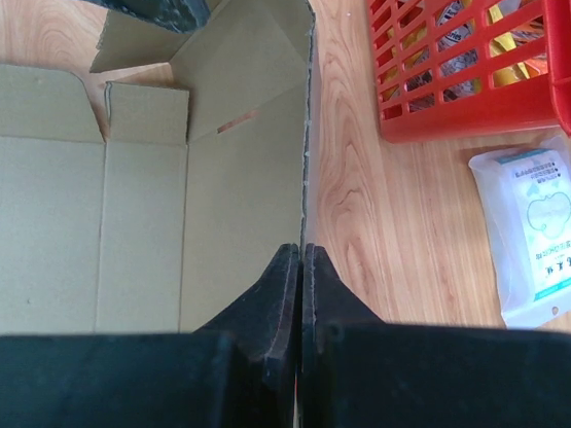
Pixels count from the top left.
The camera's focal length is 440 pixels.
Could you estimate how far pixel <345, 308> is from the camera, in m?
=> approximately 0.091 metres
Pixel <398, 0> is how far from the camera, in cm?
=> approximately 30.5 centimetres
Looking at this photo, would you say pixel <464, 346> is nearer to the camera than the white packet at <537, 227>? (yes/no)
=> yes
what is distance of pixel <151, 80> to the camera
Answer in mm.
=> approximately 331 millimetres
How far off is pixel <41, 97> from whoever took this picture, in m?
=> approximately 0.316 metres
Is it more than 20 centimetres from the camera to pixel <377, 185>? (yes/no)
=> yes
